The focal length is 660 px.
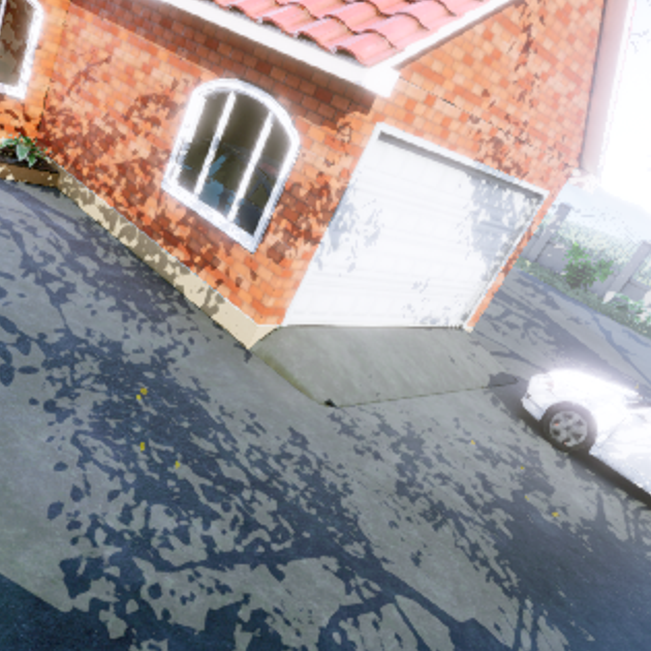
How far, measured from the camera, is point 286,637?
4135 millimetres

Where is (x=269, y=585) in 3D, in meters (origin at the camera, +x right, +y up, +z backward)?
(-0.40, -1.85, -4.51)

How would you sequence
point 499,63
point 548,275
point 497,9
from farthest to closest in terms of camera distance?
1. point 548,275
2. point 499,63
3. point 497,9

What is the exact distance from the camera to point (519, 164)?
1069 cm

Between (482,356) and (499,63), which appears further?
(482,356)

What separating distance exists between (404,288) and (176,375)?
4727 mm

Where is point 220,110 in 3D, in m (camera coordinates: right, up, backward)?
(-2.22, 4.24, -13.74)

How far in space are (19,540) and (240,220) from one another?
6118 mm

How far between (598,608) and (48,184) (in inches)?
377

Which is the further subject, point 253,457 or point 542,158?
point 542,158

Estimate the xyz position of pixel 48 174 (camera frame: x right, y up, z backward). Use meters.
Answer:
(-4.53, 2.44, -10.50)

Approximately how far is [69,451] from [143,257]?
5.06 metres

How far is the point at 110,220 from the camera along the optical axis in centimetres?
986

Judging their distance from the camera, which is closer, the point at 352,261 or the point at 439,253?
the point at 352,261

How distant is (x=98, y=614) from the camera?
140 inches

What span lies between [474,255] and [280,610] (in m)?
8.27

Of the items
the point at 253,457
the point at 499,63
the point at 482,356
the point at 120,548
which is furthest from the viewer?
the point at 482,356

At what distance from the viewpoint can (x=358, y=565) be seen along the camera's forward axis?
206 inches

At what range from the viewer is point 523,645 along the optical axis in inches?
209

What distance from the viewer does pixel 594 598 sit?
6.56 metres

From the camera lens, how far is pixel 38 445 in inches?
183

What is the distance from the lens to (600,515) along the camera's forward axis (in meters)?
8.49

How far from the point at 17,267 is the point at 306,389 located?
366 centimetres
